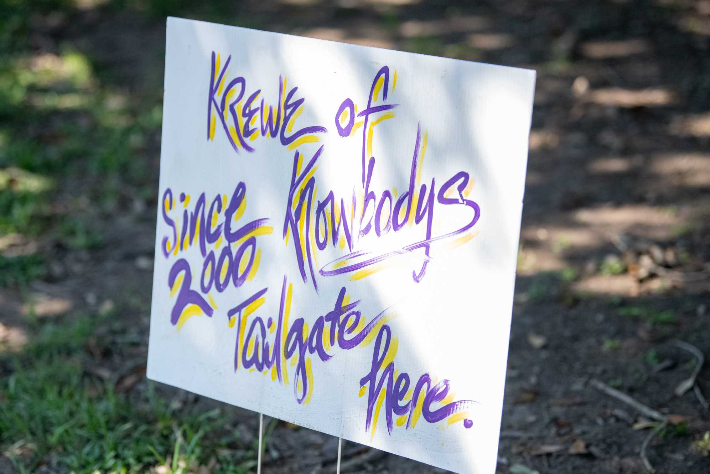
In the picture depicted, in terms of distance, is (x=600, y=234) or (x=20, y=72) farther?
(x=20, y=72)

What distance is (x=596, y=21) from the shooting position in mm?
11532

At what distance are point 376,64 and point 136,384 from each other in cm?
257

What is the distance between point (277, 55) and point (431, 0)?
9174 millimetres

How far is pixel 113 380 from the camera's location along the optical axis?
5939 millimetres

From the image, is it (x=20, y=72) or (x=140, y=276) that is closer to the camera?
(x=140, y=276)

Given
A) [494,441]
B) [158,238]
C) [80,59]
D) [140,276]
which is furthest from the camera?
[80,59]

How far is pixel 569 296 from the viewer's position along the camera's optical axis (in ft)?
22.1

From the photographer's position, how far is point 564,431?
17.7 feet

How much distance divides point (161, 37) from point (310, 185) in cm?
842

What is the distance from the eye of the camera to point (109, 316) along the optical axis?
6.68m

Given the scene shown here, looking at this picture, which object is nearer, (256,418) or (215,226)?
(215,226)

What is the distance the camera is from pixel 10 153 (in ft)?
29.2

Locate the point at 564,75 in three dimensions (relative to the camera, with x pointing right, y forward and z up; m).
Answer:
(1.40, 10.32, 1.08)

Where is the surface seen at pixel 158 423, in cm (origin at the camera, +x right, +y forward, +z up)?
(-69, 541, -65)

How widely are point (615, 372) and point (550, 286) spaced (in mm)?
1113

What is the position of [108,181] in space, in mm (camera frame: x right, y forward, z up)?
(-1393, 8739, 313)

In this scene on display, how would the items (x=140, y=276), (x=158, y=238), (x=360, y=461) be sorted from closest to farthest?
(x=158, y=238) < (x=360, y=461) < (x=140, y=276)

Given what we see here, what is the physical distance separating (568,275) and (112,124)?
3799 millimetres

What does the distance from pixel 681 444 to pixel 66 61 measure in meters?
7.11

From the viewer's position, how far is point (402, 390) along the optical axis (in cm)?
386

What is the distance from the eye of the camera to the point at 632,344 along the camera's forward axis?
6.18 meters

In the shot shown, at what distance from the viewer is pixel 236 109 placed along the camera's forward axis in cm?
412
